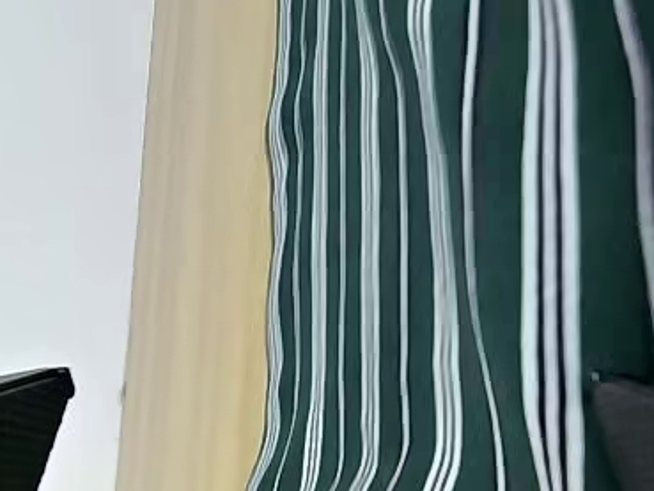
### What's the distance to the spot at pixel 555,424 from the camera position in inches? Round it. Write numbers in words.
four inches

### What's the depth to the spot at pixel 351,279 in inches? Round it. Write numbers in words.
eight inches

### How far do you reckon the spot at pixel 351,279 is from the spot at pixel 303,452 in inches? Round it. Write numbers in words.
three inches

### Which is nearer to us in this shot, the spot at pixel 303,452 or the spot at pixel 521,318?
the spot at pixel 521,318

